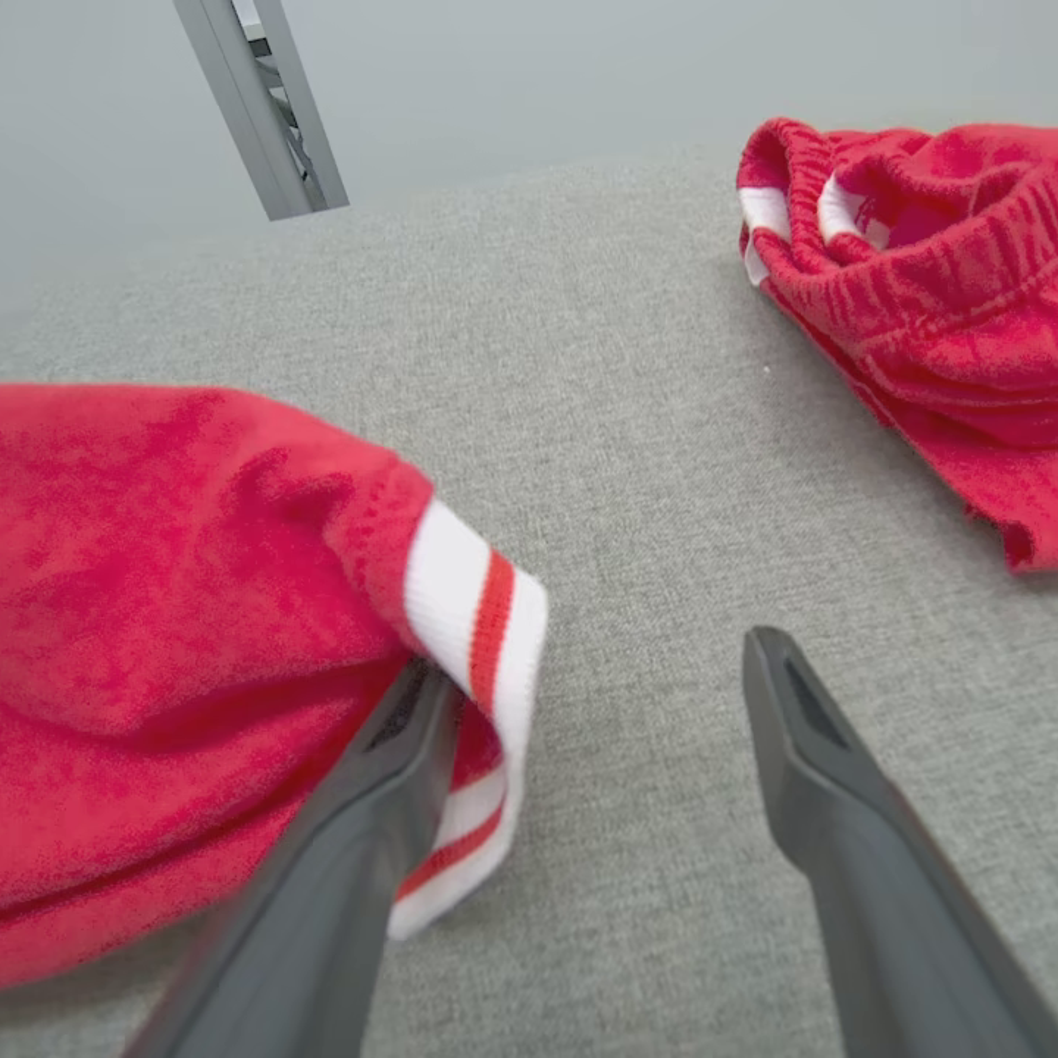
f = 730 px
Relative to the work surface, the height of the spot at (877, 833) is 4 cm.
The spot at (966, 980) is 5 cm above the work surface.
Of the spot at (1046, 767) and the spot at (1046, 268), the spot at (1046, 268) is higher.
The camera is 11 cm above the work surface.
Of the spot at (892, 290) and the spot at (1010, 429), the spot at (892, 290) is higher.
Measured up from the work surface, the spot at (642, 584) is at 0 cm.
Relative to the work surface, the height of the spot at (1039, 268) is 5 cm.
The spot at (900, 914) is 4 cm above the work surface.
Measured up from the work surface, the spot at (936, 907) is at 4 cm.
